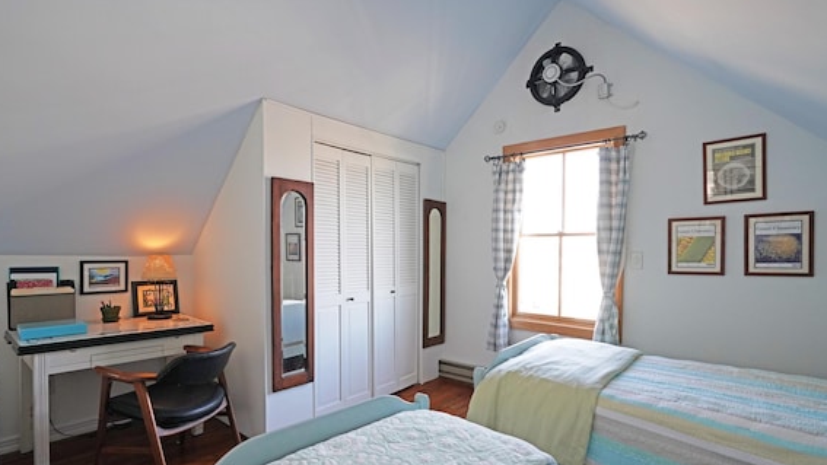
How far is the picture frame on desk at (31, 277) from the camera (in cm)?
284.8
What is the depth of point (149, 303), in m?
3.334
